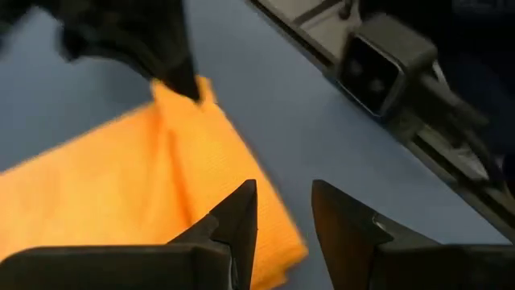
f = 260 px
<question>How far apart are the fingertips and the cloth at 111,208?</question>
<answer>Around 0.131 m, I'd say.</answer>
